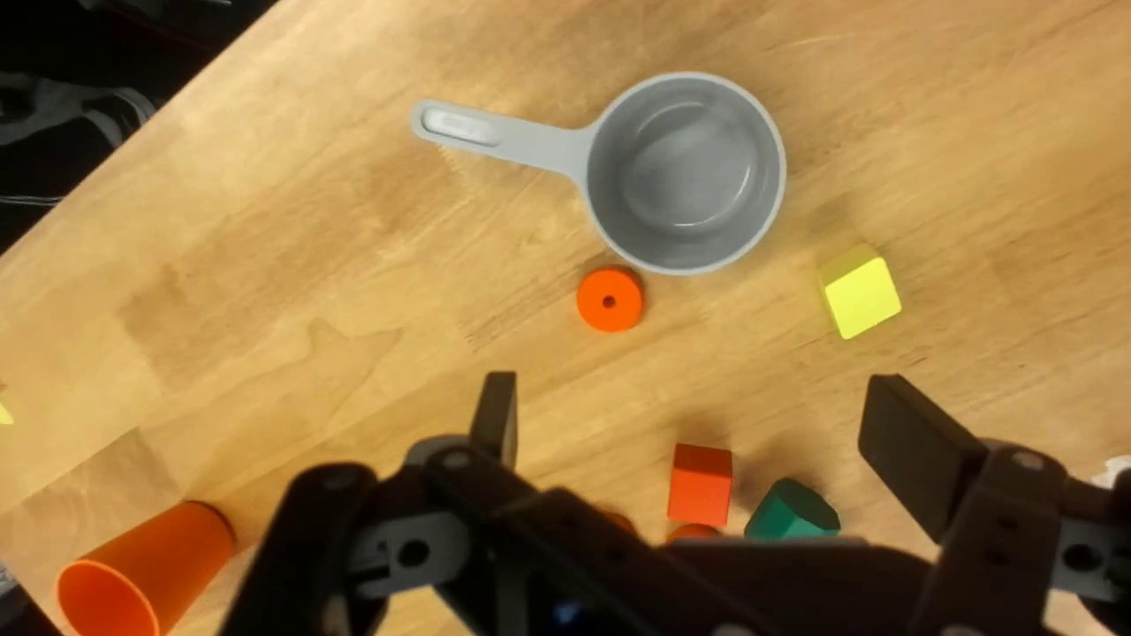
Query: Hey, how wide's the orange-red cube located at (700, 486)? [cm]
Result: 3.3 cm.
Query: Of the grained wooden table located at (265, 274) and the faceted green prism, which lies nearer to the camera?
Result: The faceted green prism.
Query: Please tell me the depth of the flat-faced yellow cube located at (862, 296) as seen from the camera. [cm]
Result: 29.9 cm.
